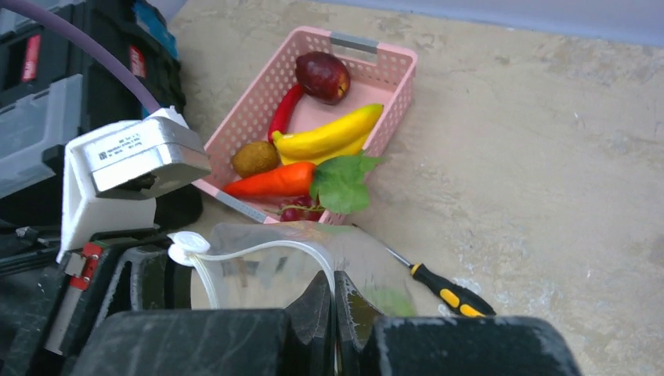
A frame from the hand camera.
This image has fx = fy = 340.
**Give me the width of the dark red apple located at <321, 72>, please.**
9.0 cm.

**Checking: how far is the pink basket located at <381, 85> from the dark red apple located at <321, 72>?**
10.0 cm.

